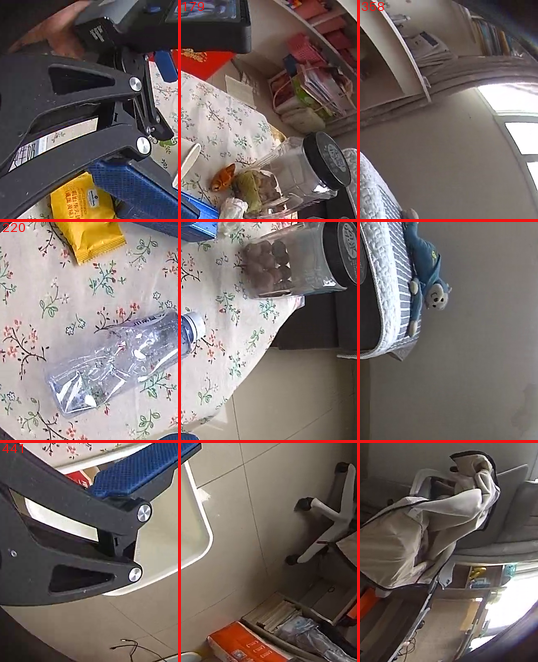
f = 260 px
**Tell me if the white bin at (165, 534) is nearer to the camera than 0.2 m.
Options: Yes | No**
No

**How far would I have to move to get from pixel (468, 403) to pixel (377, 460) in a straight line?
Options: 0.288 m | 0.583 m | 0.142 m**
0.583 m

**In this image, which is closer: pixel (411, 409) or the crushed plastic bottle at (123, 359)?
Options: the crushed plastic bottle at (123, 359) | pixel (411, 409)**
the crushed plastic bottle at (123, 359)

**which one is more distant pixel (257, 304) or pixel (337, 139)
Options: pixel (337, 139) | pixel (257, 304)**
pixel (337, 139)

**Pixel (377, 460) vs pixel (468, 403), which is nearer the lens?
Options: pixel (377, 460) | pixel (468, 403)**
pixel (468, 403)

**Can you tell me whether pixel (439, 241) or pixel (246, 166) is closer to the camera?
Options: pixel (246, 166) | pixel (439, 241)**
pixel (246, 166)

